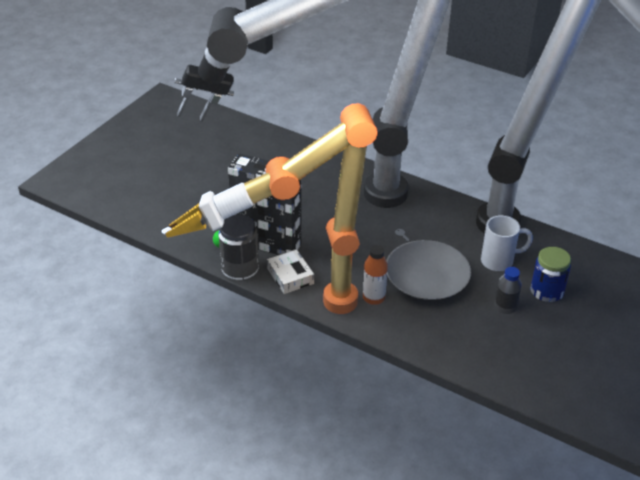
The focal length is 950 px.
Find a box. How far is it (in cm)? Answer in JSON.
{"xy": [290, 271], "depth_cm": 205.8}
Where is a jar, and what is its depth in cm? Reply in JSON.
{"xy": [551, 274], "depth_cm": 197.9}
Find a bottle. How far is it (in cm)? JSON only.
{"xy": [508, 291], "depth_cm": 196.6}
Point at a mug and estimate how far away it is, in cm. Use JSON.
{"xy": [502, 242], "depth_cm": 205.1}
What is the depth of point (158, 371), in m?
2.822
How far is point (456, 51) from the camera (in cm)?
413.6
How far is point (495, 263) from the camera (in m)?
2.095
